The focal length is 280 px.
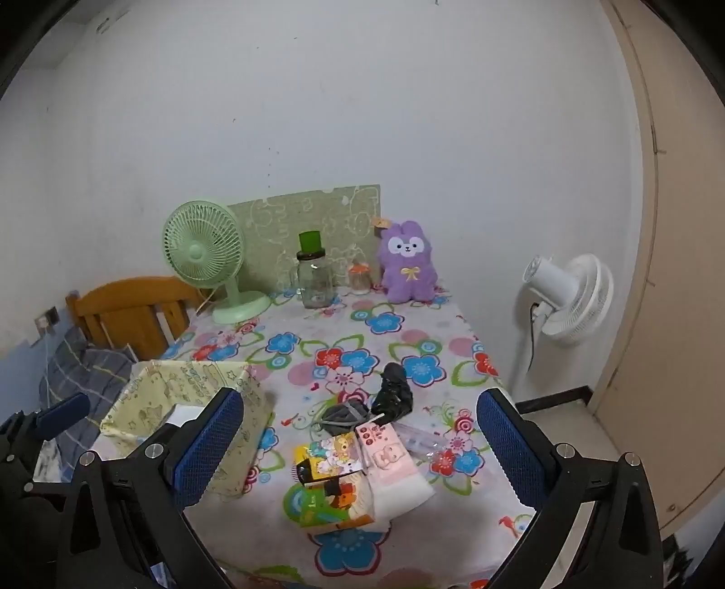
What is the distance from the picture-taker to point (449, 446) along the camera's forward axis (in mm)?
309

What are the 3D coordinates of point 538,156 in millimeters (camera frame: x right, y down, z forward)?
(542, -468, 628)

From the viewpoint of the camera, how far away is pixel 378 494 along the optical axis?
244 mm

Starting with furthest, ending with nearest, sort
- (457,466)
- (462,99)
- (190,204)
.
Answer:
(462,99) > (190,204) > (457,466)

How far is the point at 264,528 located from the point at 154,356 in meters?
1.031

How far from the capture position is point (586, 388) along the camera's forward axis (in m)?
1.066

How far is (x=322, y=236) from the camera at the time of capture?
0.764 meters

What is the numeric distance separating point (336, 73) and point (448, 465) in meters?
0.880

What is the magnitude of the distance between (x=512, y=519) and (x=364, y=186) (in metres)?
0.764

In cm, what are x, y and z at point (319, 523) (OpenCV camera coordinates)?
(-3.9, 20.4, 20.8)

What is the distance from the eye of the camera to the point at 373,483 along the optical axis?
0.257 metres

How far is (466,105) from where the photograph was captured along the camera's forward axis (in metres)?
0.579

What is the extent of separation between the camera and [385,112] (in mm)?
604

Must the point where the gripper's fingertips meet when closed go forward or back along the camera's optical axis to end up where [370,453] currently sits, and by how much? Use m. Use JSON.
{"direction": "forward", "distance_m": 0.159}

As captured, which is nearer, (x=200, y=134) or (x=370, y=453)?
(x=370, y=453)

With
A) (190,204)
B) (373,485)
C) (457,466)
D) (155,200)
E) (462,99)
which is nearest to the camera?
(373,485)

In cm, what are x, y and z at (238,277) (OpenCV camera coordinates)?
(-38.2, -10.4, 81.7)

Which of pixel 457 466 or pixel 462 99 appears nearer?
pixel 457 466

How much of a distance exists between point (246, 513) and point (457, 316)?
546 millimetres

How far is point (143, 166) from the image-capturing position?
0.629 metres

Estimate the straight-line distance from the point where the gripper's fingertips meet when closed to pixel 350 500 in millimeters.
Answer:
174

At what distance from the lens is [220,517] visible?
0.748 feet

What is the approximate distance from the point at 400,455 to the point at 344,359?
9.73 inches

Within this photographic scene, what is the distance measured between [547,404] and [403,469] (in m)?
1.255

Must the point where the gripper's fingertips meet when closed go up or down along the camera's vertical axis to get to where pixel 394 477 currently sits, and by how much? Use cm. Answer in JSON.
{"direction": "down", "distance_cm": 14.2}

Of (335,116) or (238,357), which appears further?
(335,116)

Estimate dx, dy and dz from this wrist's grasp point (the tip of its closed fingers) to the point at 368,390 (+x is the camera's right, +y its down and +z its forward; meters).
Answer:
(0.012, 0.088, 0.294)
